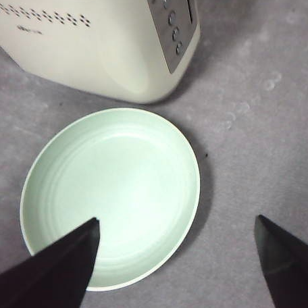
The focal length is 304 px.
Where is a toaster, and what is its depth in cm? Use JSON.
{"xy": [91, 47], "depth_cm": 29.2}
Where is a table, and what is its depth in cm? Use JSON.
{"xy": [293, 93], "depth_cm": 36.2}
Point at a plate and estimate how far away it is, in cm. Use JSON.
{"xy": [111, 187], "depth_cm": 35.0}
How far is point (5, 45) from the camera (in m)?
0.372
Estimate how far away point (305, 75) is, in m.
0.369
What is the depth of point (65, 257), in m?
0.092
